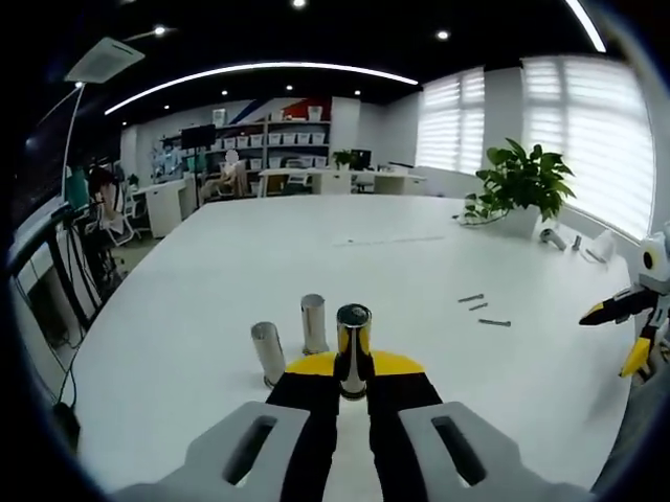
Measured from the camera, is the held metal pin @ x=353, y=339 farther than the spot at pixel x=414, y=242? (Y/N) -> N.
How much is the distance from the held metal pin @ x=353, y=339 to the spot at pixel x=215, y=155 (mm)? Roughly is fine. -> As the crow flies, the held metal pin @ x=353, y=339 to the spot at pixel x=215, y=155 is 5557 millimeters.
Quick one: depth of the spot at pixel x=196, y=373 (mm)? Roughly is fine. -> The camera depth at the spot at pixel x=196, y=373 is 150 millimeters.
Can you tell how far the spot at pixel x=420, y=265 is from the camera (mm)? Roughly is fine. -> The photo places the spot at pixel x=420, y=265 at a depth of 390 millimeters.
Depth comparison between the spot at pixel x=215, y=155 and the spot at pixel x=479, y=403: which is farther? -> Looking at the spot at pixel x=215, y=155 and the spot at pixel x=479, y=403, the one further back is the spot at pixel x=215, y=155.
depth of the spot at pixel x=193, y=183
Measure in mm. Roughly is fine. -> Looking through the camera, the spot at pixel x=193, y=183 is about 2957 millimeters away.
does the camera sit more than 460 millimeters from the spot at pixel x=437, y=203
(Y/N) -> Y.
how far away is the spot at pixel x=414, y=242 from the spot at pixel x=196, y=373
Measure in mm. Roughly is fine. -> The spot at pixel x=414, y=242 lies at a distance from the spot at pixel x=196, y=373 of about 477 millimeters.
